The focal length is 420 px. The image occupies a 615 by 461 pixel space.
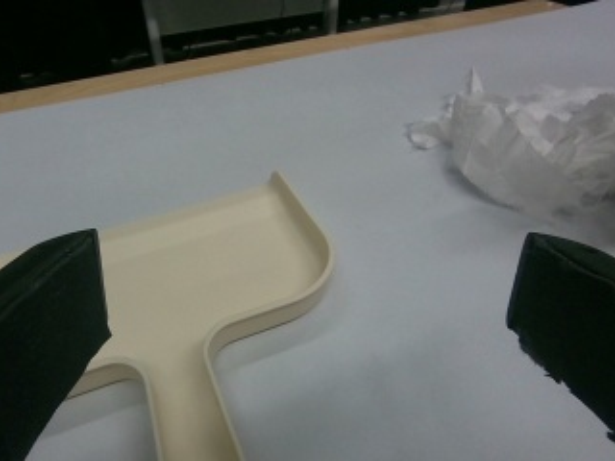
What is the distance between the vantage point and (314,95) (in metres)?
0.370

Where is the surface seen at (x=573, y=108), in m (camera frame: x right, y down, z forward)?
(0.202, -0.093, 0.337)

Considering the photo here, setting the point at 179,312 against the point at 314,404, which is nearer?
the point at 314,404

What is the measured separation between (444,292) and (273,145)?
16.2cm

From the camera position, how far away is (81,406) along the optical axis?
163mm

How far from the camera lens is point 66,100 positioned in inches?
15.21

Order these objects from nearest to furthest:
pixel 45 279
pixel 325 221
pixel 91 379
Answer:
pixel 45 279, pixel 91 379, pixel 325 221

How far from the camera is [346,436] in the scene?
16.1 cm

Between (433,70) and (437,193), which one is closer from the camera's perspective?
(437,193)

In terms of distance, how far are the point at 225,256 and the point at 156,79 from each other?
290 millimetres

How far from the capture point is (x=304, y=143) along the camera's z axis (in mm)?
312

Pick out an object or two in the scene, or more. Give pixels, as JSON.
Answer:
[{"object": "paper", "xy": [554, 145]}]

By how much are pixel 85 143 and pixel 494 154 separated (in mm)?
289

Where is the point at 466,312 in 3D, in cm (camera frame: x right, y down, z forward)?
(7.5, 3.9, 20.6)

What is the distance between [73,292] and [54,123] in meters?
0.315

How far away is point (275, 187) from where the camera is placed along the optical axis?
0.257 m

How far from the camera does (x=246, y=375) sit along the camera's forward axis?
0.577ft

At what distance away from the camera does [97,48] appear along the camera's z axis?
1434 millimetres
